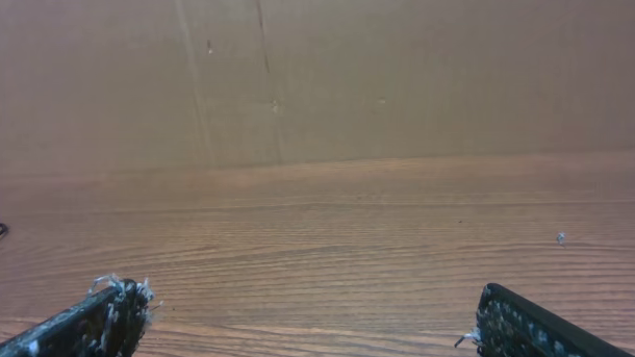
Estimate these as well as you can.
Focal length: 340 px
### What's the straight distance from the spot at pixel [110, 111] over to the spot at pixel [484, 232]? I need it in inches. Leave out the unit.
27.2

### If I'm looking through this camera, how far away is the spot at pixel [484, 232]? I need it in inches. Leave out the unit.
16.0

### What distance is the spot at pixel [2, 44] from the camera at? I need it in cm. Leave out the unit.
63.2

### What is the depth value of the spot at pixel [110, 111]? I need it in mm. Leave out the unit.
661

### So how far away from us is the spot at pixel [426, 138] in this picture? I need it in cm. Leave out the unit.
60.4

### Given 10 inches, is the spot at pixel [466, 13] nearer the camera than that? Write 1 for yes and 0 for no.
0

